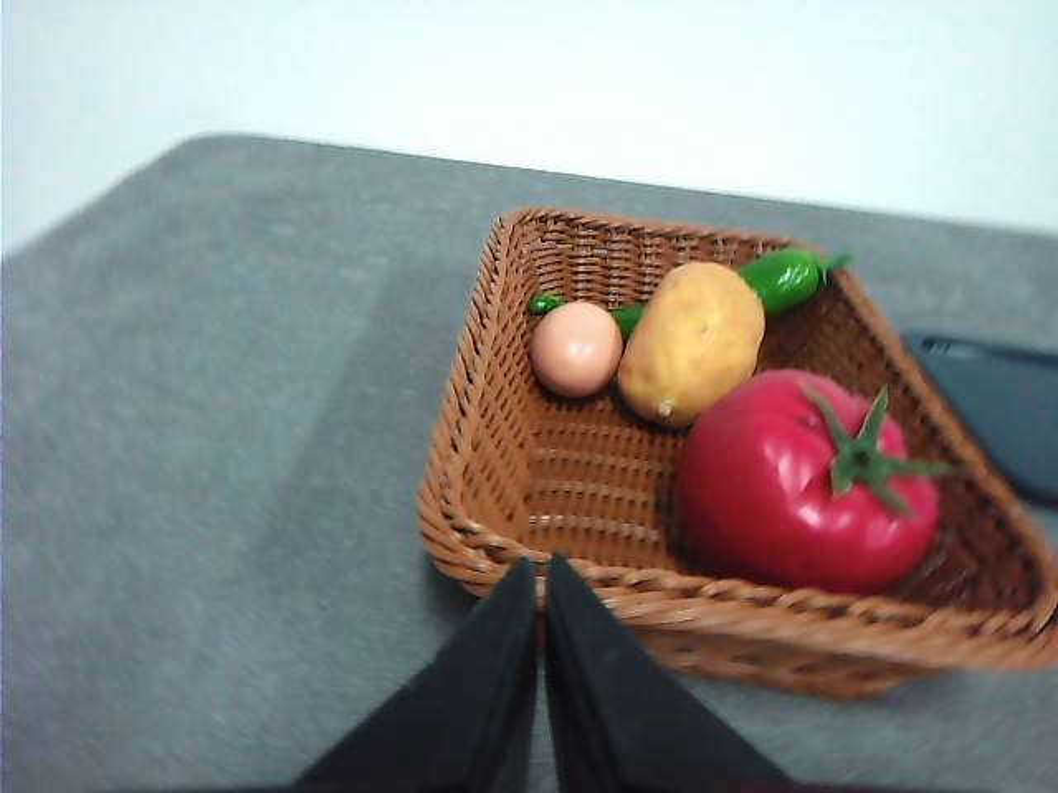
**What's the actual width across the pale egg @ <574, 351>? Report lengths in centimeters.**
4.4 cm

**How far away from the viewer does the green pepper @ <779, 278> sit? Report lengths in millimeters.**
402 mm

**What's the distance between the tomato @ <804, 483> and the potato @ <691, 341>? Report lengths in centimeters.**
10.2 cm

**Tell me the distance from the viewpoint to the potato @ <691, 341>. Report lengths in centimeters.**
31.8 cm

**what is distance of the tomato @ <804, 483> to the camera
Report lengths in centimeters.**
23.1 cm

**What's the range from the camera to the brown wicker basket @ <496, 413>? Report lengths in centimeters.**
28.6 cm

